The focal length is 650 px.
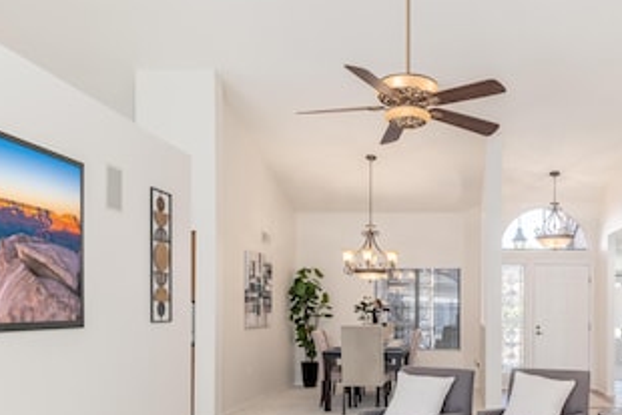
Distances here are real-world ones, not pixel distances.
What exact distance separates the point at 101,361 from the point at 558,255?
7750 millimetres

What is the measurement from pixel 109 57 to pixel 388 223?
5.11m

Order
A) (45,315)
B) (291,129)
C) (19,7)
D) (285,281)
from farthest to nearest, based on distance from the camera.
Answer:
(285,281), (291,129), (19,7), (45,315)

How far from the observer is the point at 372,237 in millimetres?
9638

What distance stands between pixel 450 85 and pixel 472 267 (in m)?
4.12

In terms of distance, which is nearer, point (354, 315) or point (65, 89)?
point (65, 89)

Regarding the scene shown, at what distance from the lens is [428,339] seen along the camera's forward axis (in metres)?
10.7

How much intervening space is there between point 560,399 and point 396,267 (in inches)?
267

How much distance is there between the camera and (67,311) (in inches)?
154

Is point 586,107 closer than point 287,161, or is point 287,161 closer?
point 586,107

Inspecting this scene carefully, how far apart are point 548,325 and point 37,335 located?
26.6 ft

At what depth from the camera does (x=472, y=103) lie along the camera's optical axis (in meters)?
7.03

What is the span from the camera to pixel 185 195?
5529 millimetres

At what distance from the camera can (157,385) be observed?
4904mm

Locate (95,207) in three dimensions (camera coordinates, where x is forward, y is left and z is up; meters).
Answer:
(4.31, 1.26, -0.03)

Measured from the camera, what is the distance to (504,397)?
24.6 ft

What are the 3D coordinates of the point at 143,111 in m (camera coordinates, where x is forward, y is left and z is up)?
(7.40, 1.65, 0.95)

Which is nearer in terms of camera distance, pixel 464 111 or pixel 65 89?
pixel 65 89

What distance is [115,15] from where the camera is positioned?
22.4 ft

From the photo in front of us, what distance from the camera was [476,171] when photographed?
8845 mm

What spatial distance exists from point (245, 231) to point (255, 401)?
215 centimetres

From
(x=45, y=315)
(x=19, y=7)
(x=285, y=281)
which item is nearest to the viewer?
(x=45, y=315)

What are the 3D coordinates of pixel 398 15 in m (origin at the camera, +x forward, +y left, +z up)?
(6.18, -0.83, 1.73)
